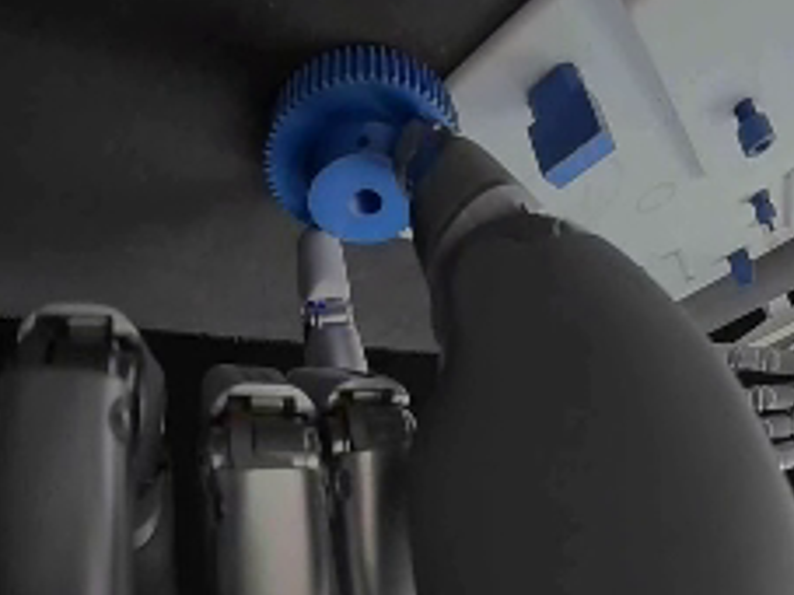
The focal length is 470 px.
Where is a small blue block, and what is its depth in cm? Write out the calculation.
Position in the image: (568, 131)
Edges: (533, 140), (595, 108)
Apparent span = sqrt((595 - 533)^2 + (140 - 108)^2) = 70 px
Actual span ≈ 2.0 cm
Distance from the camera = focal length * actual span / apparent span = 470 * 2.0 / 70 = 13.4 cm
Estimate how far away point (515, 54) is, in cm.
12.5
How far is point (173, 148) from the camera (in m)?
0.127
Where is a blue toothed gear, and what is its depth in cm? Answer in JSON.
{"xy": [337, 127], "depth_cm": 12.6}
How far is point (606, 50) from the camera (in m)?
0.128
